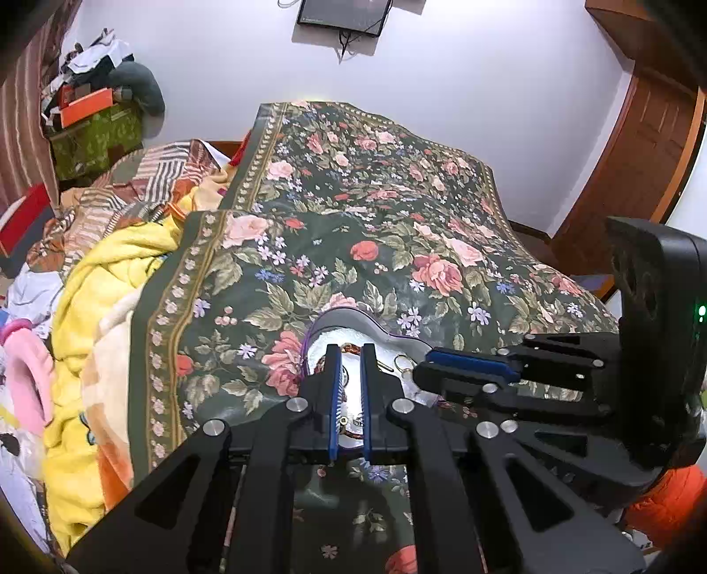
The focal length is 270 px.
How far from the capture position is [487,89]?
113.5 cm

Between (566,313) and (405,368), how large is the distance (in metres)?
0.267

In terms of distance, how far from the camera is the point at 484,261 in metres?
0.311

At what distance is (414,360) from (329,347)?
10.2cm

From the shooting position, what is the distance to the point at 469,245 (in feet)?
1.089

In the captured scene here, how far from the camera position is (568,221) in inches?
67.14

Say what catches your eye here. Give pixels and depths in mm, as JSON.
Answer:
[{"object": "floral bedspread", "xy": [398, 229], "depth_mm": 305}, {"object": "heart-shaped tin", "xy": [354, 316], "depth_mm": 197}]

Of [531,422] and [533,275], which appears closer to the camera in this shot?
[531,422]

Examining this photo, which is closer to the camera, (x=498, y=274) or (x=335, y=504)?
(x=335, y=504)

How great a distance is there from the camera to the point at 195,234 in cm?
27.4

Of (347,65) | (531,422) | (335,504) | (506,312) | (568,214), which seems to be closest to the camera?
(531,422)

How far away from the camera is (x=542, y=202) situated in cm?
176.5

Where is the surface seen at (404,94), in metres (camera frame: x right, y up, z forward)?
(0.268, 1.026, 1.186)

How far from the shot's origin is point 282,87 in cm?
109.4

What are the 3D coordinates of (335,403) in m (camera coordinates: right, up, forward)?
(-0.006, -0.039, 0.082)

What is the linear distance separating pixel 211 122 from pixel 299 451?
1.639 metres

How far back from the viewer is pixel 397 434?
0.069 m

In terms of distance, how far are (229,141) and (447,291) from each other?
0.877 m
